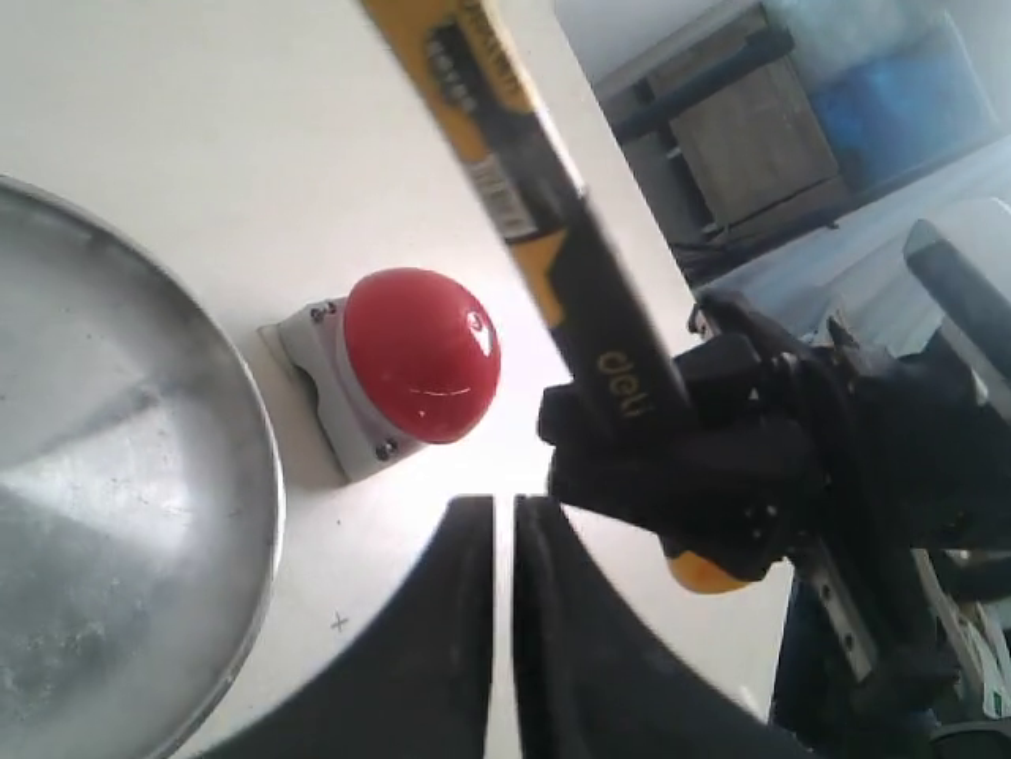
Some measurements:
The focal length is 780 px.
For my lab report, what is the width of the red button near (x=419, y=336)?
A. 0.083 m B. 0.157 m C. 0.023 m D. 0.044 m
A
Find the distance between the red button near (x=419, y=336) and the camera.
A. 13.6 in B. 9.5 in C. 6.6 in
A
